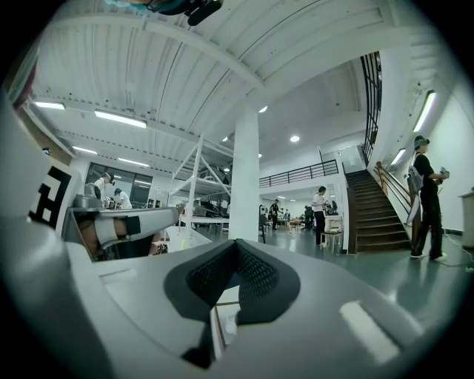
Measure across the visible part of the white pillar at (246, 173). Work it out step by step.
True size ≈ 31.8 cm
Opposite edges: (232, 173), (259, 174)
Apparent size = √((259 - 232)² + (174 - 173)²) = 27 px
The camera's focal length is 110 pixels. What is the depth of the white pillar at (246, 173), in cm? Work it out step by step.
Distance = focal length × true size / apparent size = 110 × 31.8 / 27 = 129.6 cm
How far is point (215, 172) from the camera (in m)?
1.37
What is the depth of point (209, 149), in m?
1.36
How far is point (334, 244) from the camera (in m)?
1.73
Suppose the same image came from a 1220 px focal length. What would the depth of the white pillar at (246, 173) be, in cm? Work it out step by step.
Distance = focal length × true size / apparent size = 1220 × 31.8 / 27 = 1436.9 cm
